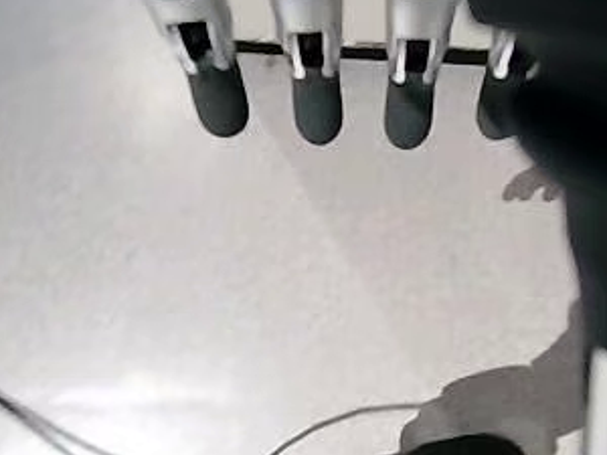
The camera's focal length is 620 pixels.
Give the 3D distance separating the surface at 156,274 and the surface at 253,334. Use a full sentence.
The vector from the surface at 156,274 to the surface at 253,334 has a length of 11.1 cm.
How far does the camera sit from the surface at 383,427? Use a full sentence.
The distance between the lens and the surface at 383,427 is 55.4 cm.
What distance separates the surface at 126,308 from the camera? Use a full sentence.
From the look of it, the surface at 126,308 is 60.4 cm from the camera.
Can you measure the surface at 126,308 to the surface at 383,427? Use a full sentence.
Between the surface at 126,308 and the surface at 383,427, the distance is 26.7 cm.
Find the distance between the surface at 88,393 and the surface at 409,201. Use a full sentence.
The real-world distance between the surface at 88,393 and the surface at 409,201 is approximately 36.3 cm.
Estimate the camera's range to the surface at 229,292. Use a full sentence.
Relative to the camera, the surface at 229,292 sits at a depth of 61.1 cm.
